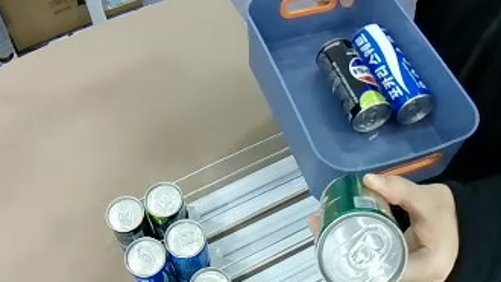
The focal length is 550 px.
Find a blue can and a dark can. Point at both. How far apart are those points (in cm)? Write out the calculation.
Blue can: pixel (410, 97), depth ≈ 60.9 cm
Dark can: pixel (349, 78), depth ≈ 62.4 cm
Offset in the image plane ≈ 7.3 cm
Depth offset = 62.4 - 60.9 = 1.5 cm
Total distance = √(offset in the image plane² + depth offset²) = √(7.3² + 1.5²) = 7.5 cm
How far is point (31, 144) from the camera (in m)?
0.880
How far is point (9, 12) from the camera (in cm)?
186.7
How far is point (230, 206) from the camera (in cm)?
84.0
